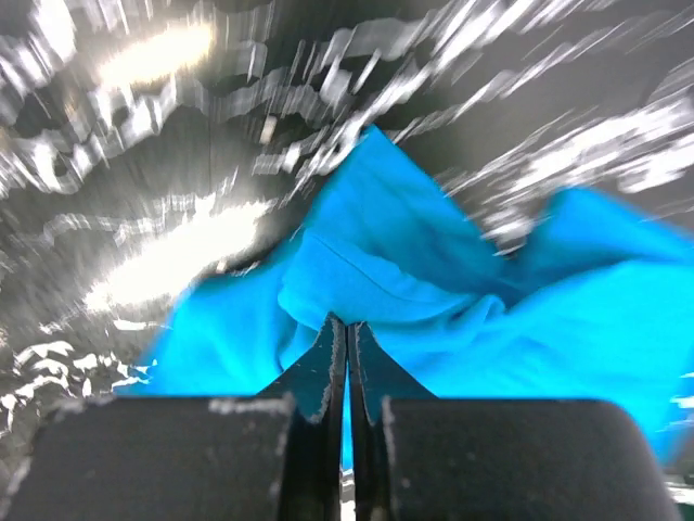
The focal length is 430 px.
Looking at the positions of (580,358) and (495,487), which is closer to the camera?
(495,487)

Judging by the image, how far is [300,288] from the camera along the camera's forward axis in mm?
252

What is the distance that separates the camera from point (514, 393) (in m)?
0.327

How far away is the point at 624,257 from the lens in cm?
30.1

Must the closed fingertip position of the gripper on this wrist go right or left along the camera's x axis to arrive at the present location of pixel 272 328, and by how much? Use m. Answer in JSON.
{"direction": "left", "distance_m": 0.046}

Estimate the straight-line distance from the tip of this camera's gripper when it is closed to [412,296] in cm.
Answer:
13.5

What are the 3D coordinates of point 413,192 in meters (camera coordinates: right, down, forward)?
(0.040, -0.047, 0.275)

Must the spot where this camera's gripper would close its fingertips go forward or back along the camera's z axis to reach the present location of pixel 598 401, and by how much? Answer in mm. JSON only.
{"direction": "back", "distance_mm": 115}

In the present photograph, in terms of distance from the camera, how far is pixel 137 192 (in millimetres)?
256

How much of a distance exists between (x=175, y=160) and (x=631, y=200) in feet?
1.030

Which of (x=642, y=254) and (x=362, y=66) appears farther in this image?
(x=642, y=254)

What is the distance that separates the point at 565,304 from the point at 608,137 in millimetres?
120

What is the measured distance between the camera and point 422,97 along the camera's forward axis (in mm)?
265

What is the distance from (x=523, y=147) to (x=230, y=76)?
0.628 feet

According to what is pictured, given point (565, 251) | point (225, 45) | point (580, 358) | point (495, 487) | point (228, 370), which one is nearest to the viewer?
point (495, 487)

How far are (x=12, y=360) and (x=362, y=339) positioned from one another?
0.914ft

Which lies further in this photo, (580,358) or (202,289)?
(580,358)

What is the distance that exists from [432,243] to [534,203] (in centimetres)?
7.8

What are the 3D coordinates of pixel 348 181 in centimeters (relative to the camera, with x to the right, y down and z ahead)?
(-0.2, -5.2, 26.8)

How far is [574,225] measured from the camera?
297mm

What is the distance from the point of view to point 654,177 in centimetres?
30.3

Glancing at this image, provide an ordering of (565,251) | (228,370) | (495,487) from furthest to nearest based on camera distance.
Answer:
1. (565,251)
2. (228,370)
3. (495,487)

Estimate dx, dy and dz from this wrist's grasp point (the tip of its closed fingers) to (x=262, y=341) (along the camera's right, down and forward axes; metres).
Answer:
(-0.052, 0.027, 0.109)

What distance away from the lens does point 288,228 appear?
0.276 m

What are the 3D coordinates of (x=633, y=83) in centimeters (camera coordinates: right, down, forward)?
(18.9, -12.2, 28.1)

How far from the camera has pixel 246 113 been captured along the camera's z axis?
0.830 feet

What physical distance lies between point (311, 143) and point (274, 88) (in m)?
0.038
